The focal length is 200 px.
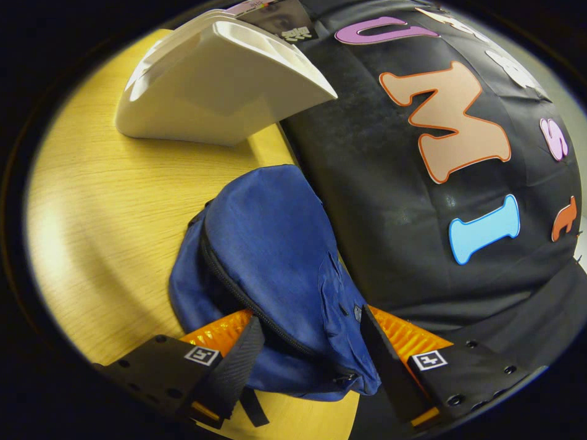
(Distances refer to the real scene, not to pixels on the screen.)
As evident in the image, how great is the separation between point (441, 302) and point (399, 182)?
0.465 meters

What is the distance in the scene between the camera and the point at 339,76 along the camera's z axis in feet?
1.306

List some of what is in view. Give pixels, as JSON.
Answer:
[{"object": "schoolbag", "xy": [274, 269]}]

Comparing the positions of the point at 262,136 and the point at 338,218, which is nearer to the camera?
the point at 262,136

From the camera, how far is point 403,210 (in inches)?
17.56

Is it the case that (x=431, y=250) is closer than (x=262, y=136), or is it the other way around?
(x=262, y=136)

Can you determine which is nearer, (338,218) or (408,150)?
(408,150)

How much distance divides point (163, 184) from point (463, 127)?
596 mm

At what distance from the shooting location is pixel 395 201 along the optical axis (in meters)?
0.449

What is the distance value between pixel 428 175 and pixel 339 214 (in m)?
0.267

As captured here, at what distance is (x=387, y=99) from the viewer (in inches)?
14.52

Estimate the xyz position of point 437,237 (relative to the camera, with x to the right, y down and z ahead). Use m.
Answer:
(0.380, 0.051, 0.426)

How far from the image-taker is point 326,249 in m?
0.289

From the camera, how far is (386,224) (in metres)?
0.473

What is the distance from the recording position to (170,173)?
168mm

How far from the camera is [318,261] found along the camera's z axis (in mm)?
254

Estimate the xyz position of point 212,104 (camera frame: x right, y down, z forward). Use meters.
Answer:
(-0.083, -0.124, 0.148)

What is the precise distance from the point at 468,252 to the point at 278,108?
0.608 meters
